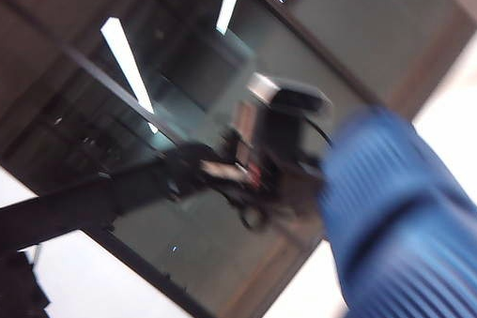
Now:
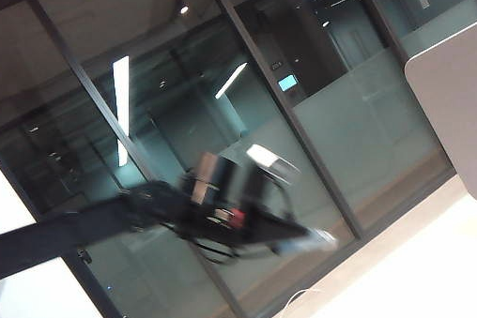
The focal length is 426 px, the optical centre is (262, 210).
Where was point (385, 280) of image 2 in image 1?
hidden
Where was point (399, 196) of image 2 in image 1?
[433, 75]
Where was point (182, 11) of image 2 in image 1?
out of view
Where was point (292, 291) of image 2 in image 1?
hidden
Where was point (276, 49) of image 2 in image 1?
out of view
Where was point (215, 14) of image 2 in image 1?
out of view
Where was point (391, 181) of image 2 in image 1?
[420, 62]
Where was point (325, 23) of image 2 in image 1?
out of view
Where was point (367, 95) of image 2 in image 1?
out of view
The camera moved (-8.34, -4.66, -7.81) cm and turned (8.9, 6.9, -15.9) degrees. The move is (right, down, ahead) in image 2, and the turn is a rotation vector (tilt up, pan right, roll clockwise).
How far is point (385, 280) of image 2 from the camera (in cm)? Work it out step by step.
Match in image 1: hidden, so can't triangulate
Depth ~ 87.2 cm
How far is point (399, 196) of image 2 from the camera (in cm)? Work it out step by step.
Match in image 1: (433, 75)
Lens distortion: small
Corrected for the turn = (433, 75) rotated by (-8.9, -6.9, 15.9) degrees = (392, 189)
Shift in x = 392 - 399 = -7 px, too small to triangulate
Depth ~ 335.9 cm
